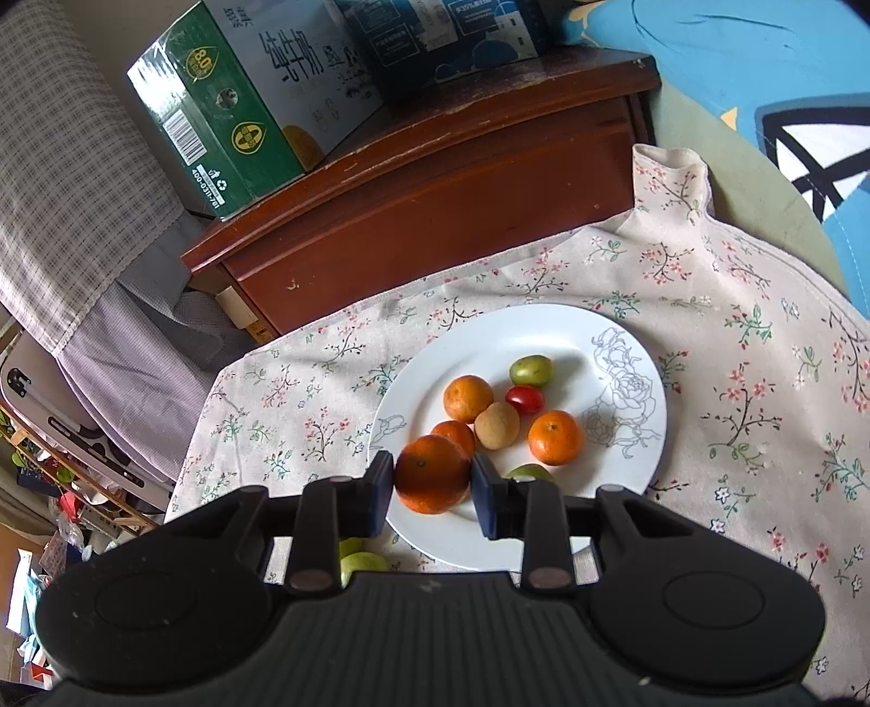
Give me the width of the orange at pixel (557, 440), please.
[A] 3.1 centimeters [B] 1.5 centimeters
[A]
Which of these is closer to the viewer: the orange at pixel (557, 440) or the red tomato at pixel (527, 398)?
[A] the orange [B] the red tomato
[A]
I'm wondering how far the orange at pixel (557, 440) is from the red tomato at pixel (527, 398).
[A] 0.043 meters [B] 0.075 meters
[A]
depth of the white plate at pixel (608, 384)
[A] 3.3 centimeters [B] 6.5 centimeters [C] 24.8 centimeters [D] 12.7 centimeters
[C]
